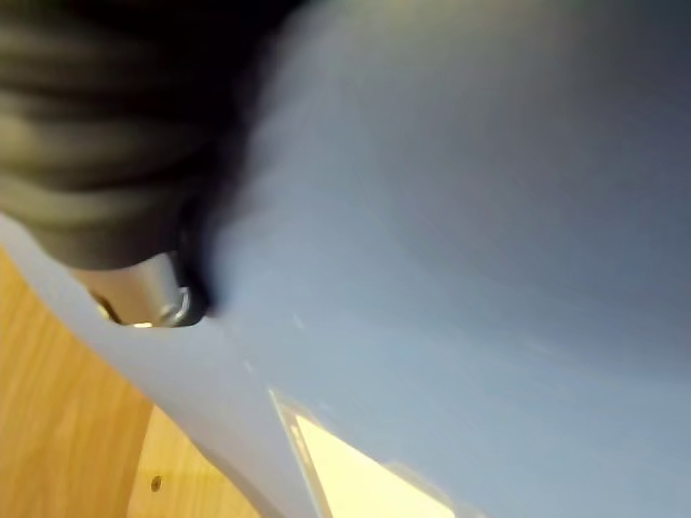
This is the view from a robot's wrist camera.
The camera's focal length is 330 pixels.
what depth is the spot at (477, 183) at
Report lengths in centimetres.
7.5 cm
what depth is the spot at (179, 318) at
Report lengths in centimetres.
10.5 cm
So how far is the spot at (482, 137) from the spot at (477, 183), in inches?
0.4 in
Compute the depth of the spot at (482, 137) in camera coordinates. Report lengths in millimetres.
69 mm
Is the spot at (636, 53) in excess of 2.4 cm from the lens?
Yep
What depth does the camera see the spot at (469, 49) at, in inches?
2.4 in
